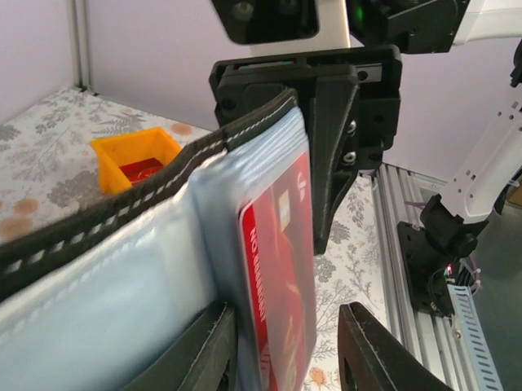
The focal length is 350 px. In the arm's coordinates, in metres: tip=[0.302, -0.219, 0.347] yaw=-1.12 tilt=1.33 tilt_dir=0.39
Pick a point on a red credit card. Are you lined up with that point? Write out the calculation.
Red credit card: at (281, 244)
Spot straight below the gripper: (279, 340)
Error right in the image ≈ -0.005 m
Error up in the image ≈ 0.016 m
Image right, in the arm's axes = (cos(yaw), sin(yaw)) = (cos(-1.12), sin(-1.12)) = (0.436, -0.900)
Image up, in the arm's axes = (-sin(yaw), cos(yaw)) = (0.900, 0.436)
Move = error right · image right + error up · image up = -0.005 · (0.436, -0.900) + 0.016 · (0.900, 0.436) = (0.012, 0.011) m
Target = tip + move = (0.302, -0.219) + (0.012, 0.011) = (0.314, -0.208) m
Distance to move = √(0.012² + 0.011²) = 0.016 m
Lined up (within 0.02 m)? 0.016 < 0.02, so yes
